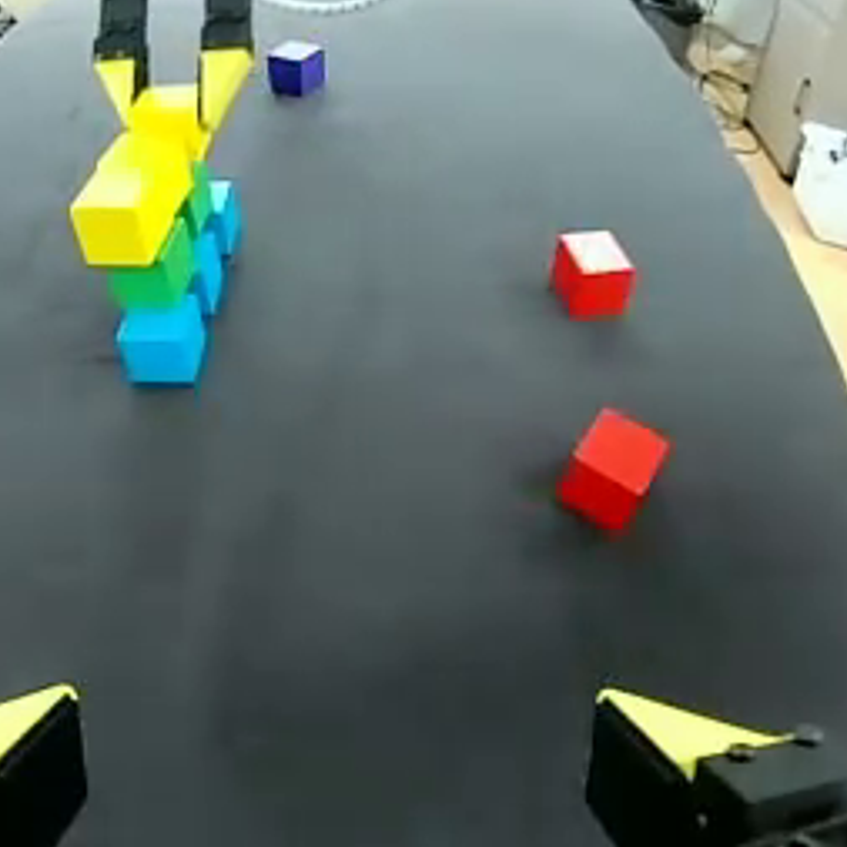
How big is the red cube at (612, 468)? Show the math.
Actual span ≈ 4.2 cm
Edge pixels: (586, 515), (639, 421)
Span in pixels = √((639 − 586)² + (515 − 421)²) = 108 px
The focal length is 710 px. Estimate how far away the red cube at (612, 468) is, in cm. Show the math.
Distance = focal length × actual span ÷ span in pixels = 710 × 4.2 ÷ 108 = 27.6 cm
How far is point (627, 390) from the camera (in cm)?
30.7
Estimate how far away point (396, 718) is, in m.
0.228
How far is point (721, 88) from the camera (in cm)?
203.4
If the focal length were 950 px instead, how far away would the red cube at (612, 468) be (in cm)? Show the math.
Distance = focal length × actual span ÷ span in pixels = 950 × 4.2 ÷ 108 = 36.9 cm
